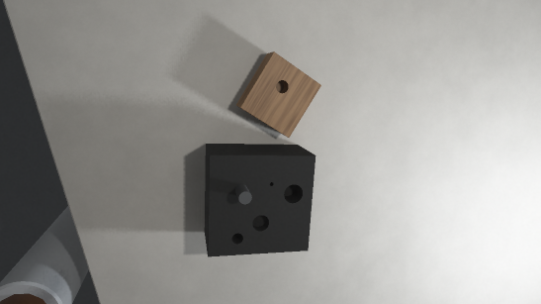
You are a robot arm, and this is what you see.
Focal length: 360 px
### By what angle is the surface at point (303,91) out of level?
0 deg

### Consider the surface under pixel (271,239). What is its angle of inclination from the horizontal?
0 deg

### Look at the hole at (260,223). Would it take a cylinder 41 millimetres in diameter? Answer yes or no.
no

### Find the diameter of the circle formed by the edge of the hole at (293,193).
23 millimetres

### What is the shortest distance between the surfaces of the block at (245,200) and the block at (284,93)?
15 millimetres

